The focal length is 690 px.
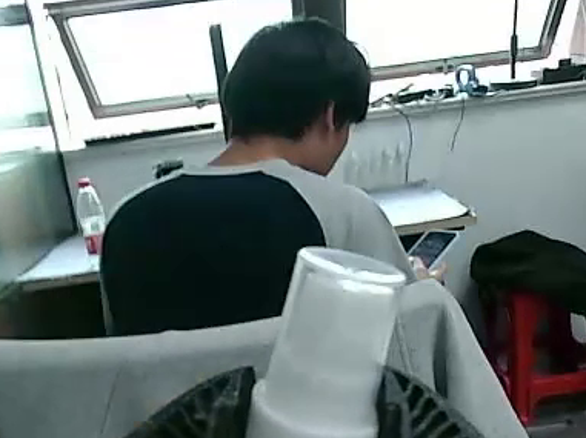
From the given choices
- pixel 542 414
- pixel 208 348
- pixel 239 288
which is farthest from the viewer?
pixel 542 414

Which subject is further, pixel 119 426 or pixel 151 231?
pixel 151 231

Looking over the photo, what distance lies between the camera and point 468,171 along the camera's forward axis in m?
2.645

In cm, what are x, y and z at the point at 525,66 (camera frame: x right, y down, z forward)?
(90.0, -58.9, 269.9)

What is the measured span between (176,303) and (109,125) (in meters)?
1.950

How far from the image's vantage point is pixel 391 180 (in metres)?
2.671

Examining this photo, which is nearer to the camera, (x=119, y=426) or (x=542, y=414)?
(x=119, y=426)

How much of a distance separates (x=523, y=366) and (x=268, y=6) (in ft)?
5.179

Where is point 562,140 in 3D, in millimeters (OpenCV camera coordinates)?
(1029, -300, 2632)

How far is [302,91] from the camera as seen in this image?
97.4cm

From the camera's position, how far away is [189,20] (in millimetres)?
2648

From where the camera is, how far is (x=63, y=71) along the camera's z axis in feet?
8.698

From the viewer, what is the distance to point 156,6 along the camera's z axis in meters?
2.614

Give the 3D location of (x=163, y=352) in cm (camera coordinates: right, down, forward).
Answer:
(-10.8, 11.2, 58.2)

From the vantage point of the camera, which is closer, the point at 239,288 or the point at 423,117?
the point at 239,288

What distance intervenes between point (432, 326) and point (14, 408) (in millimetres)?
393

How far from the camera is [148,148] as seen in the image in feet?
8.574

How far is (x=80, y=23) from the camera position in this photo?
104.65 inches

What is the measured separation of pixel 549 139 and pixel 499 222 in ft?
1.194

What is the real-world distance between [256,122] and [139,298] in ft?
0.966

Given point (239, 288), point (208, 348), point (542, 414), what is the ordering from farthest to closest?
1. point (542, 414)
2. point (239, 288)
3. point (208, 348)

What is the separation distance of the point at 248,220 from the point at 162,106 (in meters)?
1.917

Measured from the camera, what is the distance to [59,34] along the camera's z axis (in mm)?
2651
